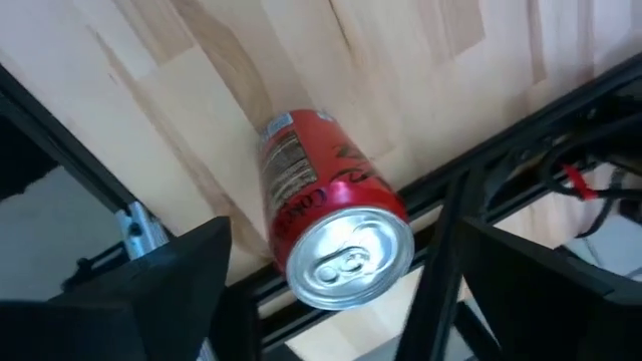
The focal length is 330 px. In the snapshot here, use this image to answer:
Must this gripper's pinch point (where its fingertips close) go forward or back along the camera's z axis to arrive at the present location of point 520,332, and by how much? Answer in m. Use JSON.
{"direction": "back", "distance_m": 0.031}

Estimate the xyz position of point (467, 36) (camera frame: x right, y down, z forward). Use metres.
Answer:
(0.106, -0.102, 0.230)

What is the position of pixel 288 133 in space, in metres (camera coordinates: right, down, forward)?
(-0.018, -0.026, 0.187)

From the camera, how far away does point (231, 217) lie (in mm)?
256

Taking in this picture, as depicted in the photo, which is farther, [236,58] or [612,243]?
[612,243]

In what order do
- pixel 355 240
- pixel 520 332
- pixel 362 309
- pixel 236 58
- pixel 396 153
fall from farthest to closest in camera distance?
pixel 362 309, pixel 396 153, pixel 236 58, pixel 355 240, pixel 520 332

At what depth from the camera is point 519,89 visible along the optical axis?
0.853ft

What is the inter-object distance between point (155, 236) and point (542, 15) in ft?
1.045

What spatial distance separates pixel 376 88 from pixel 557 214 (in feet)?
0.829

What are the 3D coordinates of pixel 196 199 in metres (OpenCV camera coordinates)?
(-0.092, 0.015, 0.242)

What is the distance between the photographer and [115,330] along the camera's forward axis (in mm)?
54

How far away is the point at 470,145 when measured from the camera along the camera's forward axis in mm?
276

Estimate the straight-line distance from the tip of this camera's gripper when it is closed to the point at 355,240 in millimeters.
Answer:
25

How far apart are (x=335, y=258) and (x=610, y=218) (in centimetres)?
38.4

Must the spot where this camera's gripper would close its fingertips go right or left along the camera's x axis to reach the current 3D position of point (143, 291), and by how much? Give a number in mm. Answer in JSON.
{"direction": "left", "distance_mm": 44}

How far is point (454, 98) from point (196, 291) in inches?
9.27

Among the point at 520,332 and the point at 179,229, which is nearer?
the point at 520,332

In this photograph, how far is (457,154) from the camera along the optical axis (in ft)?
0.909

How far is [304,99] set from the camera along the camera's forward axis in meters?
0.226

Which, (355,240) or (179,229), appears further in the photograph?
(179,229)

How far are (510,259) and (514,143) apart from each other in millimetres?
217

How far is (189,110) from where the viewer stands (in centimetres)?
21.2

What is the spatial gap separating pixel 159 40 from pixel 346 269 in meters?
0.167

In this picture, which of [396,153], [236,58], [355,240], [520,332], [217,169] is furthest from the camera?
[396,153]

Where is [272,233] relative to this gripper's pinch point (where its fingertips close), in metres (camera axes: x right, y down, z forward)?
(-0.031, 0.005, 0.032)

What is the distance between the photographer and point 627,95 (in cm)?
24.7

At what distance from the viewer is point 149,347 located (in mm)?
63
